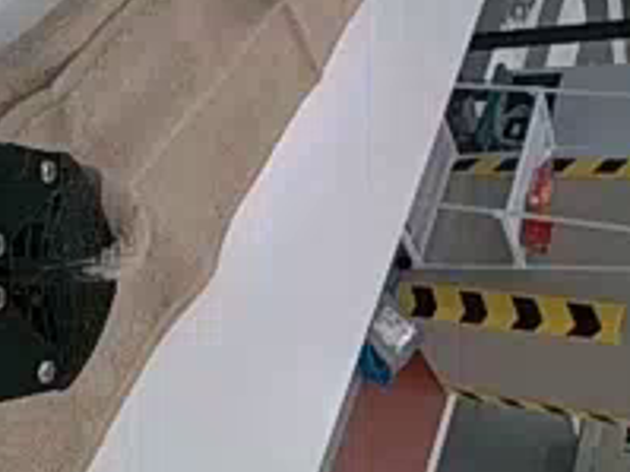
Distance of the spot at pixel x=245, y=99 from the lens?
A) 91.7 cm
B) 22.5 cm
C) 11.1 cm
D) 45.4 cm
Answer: D)
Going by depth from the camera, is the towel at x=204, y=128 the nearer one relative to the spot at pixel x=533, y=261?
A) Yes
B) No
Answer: A)
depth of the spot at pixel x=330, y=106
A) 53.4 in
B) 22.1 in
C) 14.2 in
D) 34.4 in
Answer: B)
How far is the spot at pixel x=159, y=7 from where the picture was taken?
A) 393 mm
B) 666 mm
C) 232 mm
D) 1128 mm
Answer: A)
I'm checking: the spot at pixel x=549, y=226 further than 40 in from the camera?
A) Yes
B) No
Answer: A)
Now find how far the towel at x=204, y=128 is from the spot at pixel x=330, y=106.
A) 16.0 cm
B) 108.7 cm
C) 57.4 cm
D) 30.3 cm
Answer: A)
